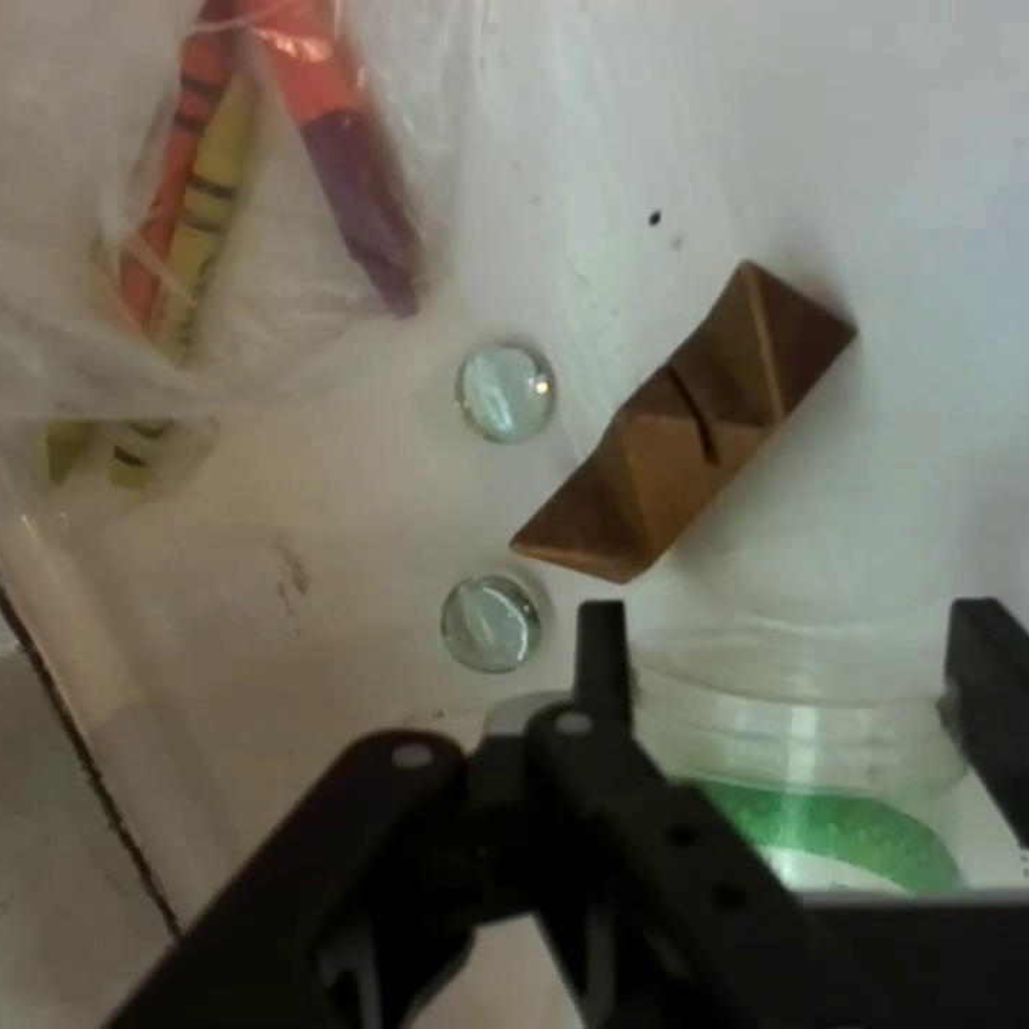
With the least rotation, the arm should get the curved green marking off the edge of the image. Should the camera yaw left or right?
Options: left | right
left
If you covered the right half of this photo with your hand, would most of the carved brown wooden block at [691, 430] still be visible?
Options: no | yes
no
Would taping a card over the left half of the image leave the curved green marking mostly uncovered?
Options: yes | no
yes
